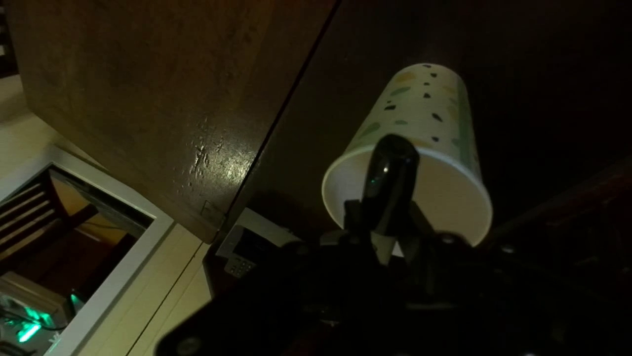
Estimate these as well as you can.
Q1. Checking: how far is the marker near x=391, y=178 from my camera right now?
A1. The depth is 5.7 inches.

Q2. I'd like to know which is nearer the camera: the surface at x=145, y=294 or the surface at x=222, y=279.
A2. The surface at x=222, y=279 is the nearer one.

Q3. As seen in the photo, which lies farther from the camera: the surface at x=221, y=122 or the surface at x=120, y=127?
A3. The surface at x=120, y=127 is the farther one.

